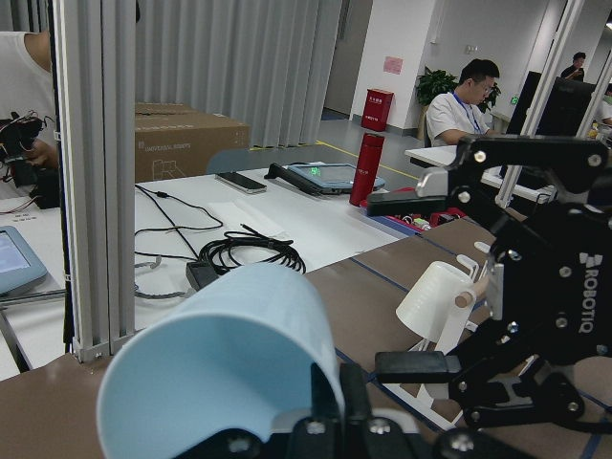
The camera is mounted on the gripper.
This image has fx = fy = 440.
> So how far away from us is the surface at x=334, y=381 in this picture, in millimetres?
132 mm
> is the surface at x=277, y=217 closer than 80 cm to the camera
no
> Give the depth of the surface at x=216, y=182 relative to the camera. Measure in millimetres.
1367 mm
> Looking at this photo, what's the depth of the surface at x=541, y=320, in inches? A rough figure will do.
8 in
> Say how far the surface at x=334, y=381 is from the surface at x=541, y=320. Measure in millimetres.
128 mm
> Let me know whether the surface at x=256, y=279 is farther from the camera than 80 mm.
yes
